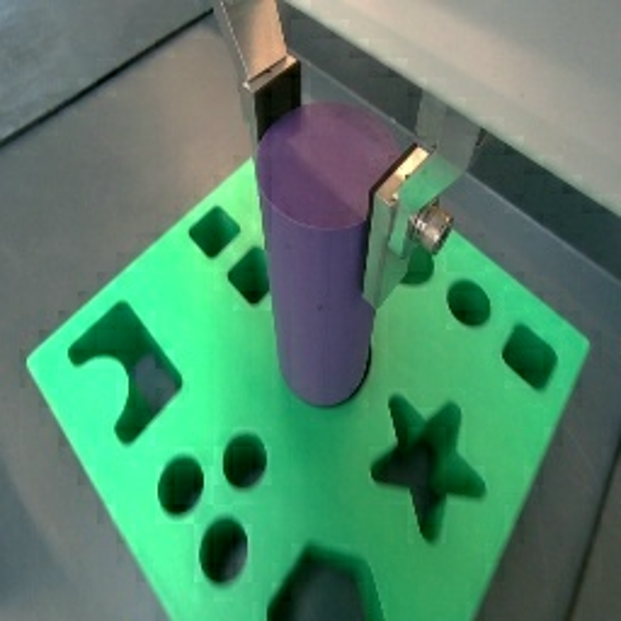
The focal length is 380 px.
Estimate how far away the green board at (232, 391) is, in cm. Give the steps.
True span ≈ 25.1 cm
Endpoints: (68, 322), (518, 512)
Apparent span = √((518 - 68)² + (512 - 322)²) = 488 px
Distance = focal length · true span / apparent span = 380 · 25.1 / 488 = 19.5 cm
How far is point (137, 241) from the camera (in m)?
0.31
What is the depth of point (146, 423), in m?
0.22
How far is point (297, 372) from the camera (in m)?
0.18
